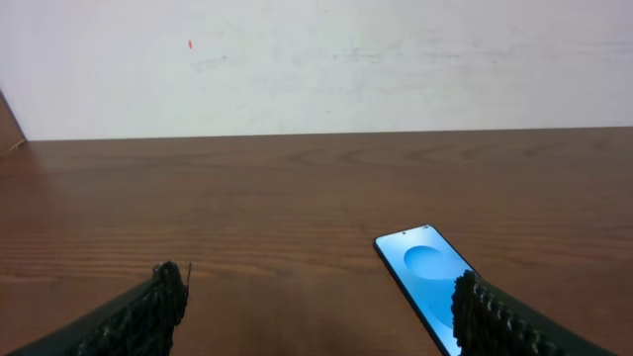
I'm aiming for the phone at <425, 263>: left or right from here?
Right.

how far forward must the claw go to be level with the phone at <425, 263>
6.9 inches.

